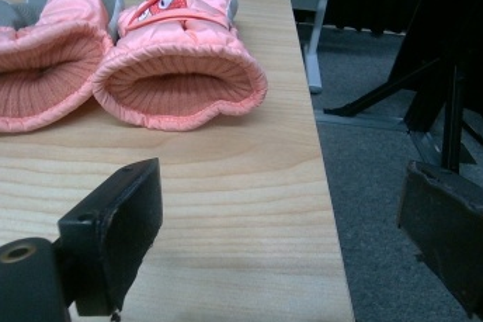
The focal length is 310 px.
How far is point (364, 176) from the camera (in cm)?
105.8
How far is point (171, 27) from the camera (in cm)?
17.0
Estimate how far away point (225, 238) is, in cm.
14.1
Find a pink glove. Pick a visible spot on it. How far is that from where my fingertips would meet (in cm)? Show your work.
Where the fingertips would meet: at (273, 180), depth ≈ 11.2 cm
Pink glove: at (179, 75), depth ≈ 18.6 cm
Ahead = object depth - fingertip depth = 18.6 - 11.2 = 7.4 cm
Right of the fingertips ≈ -5.2 cm
Down from the fingertips ≈ -6.0 cm
Straight-line distance = sqrt(ahead^2 + right^2 + down^2) = sqrt(7.4^2 + (-5.2)^2 + (-6.0)^2) = 10.9 cm
